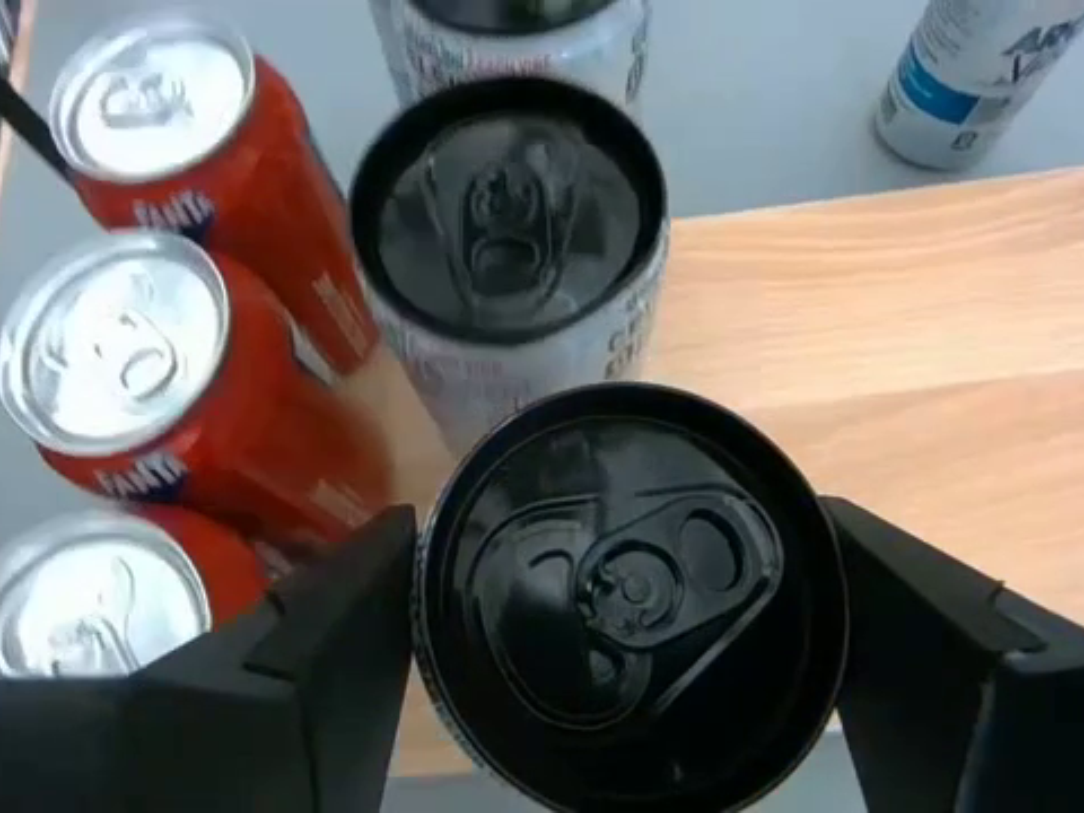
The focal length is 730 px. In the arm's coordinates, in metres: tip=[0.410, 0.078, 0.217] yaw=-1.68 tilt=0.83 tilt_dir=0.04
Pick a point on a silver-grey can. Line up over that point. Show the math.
Silver-grey can: pixel (577, 41)
Going straight down, the gripper lands at: (581, 534)
Gap right in the image: about 0.004 m
Gap up in the image: about 0.095 m
Image right, in the arm's axes = (cos(yaw), sin(yaw)) = (cos(-1.68), sin(-1.68)) = (-0.109, -0.994)
Image up, in the arm's axes = (-sin(yaw), cos(yaw)) = (0.994, -0.109)
Move = gap right * image right + gap up * image up = 0.004 * (-0.109, -0.994) + 0.095 * (0.994, -0.109) = (0.094, -0.014) m
New position = tip + move = (0.410, 0.078) + (0.094, -0.014) = (0.504, 0.064) m
Distance to move = sqrt(0.094^2 + (-0.014)^2) = 0.095 m
Lined up before moving (within 0.02 m)? 0.095 >= 0.02, so no
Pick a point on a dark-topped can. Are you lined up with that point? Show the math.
Dark-topped can: pixel (631, 617)
Going straight down, the gripper lands at: (581, 534)
Gap right in the image: about 0.006 m
Gap up in the image: about -0.013 m
Image right, in the arm's axes = (cos(yaw), sin(yaw)) = (cos(-1.68), sin(-1.68)) = (-0.109, -0.994)
Image up, in the arm's axes = (-sin(yaw), cos(yaw)) = (0.994, -0.109)
Move = gap right * image right + gap up * image up = 0.006 * (-0.109, -0.994) + (-0.013) * (0.994, -0.109) = (-0.014, -0.005) m
New position = tip + move = (0.410, 0.078) + (-0.014, -0.005) = (0.396, 0.073) m
Distance to move = sqrt((-0.014)^2 + (-0.005)^2) = 0.015 m
Lined up (within 0.02 m)? 0.015 < 0.02, so yes
